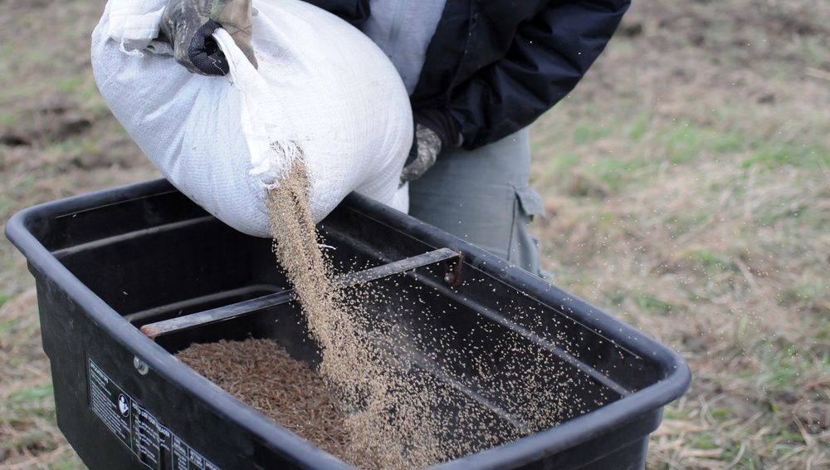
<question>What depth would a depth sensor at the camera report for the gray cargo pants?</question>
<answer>around 2.26 m</answer>
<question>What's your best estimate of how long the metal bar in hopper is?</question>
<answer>around 0.44 m</answer>
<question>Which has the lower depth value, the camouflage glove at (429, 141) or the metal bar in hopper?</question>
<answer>the metal bar in hopper</answer>
